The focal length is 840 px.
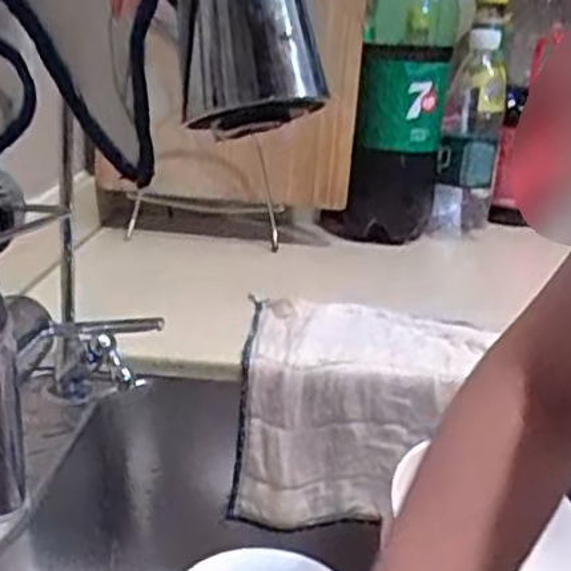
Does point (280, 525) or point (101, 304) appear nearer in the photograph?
point (280, 525)

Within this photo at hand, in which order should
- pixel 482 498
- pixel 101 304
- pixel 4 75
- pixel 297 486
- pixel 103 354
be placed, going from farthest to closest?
pixel 101 304 > pixel 297 486 > pixel 103 354 > pixel 482 498 > pixel 4 75

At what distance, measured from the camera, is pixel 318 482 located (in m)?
0.61

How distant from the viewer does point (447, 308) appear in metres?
1.05

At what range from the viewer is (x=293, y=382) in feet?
1.94

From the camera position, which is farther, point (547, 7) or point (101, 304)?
point (547, 7)

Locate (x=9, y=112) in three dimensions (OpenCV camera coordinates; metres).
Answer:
(-0.112, -0.070, 0.346)

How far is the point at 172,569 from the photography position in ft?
2.08

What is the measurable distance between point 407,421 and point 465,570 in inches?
8.86

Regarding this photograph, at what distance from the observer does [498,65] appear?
94.7 cm

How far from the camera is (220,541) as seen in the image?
65.2 cm

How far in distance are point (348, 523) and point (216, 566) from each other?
0.10 meters

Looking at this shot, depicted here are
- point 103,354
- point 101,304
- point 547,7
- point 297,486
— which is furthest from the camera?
point 547,7

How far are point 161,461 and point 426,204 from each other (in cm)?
44.1

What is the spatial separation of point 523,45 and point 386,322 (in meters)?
0.50

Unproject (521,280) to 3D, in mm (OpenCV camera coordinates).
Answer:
(288, -5, 1057)

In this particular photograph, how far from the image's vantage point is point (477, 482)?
391 mm

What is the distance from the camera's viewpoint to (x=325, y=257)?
940 mm

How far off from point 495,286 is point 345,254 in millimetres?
218

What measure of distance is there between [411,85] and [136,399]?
437 mm

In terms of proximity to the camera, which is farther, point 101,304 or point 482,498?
point 101,304

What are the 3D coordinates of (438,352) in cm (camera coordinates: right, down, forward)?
(11.2, 5.0, 62.3)

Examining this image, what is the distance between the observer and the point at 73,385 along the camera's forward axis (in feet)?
1.87
